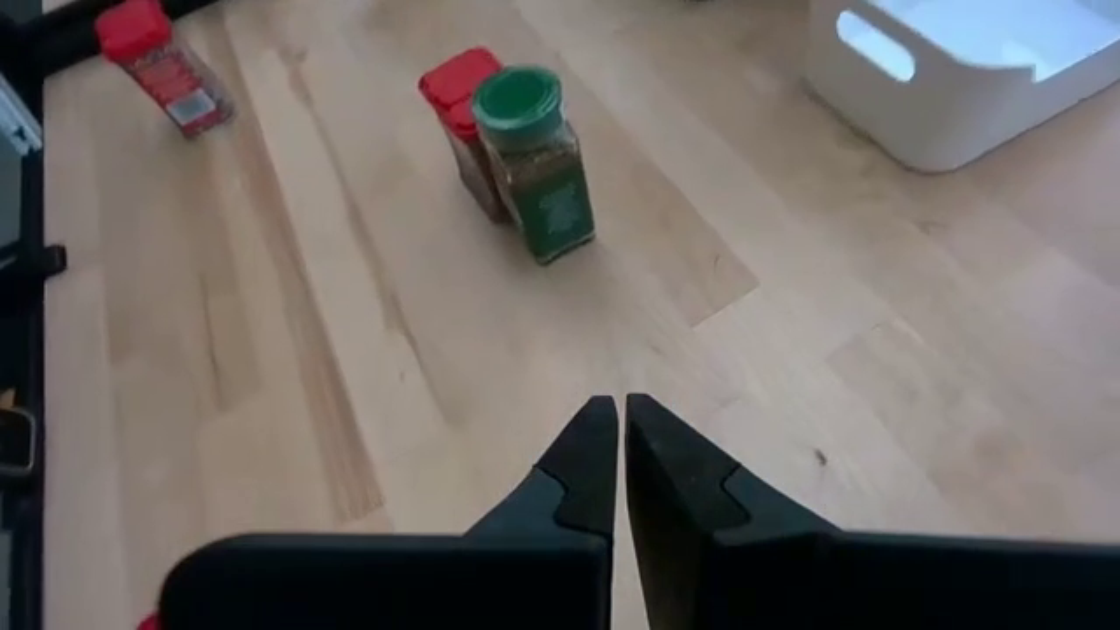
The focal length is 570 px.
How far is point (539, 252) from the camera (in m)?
0.34
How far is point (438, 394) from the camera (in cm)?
31.8
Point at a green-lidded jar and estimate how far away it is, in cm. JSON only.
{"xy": [531, 139], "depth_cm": 26.5}
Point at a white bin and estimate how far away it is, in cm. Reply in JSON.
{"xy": [942, 72], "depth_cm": 27.8}
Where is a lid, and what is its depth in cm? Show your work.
Position in the image: (518, 97)
Edges: (473, 111), (560, 102)
Span in pixels = √((560 − 473)² + (111 − 102)²) = 87 px
Actual span ≈ 4.1 cm
Depth = focal length × actual span ÷ span in pixels = 570 × 4.1 ÷ 87 = 26.9 cm
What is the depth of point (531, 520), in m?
0.06
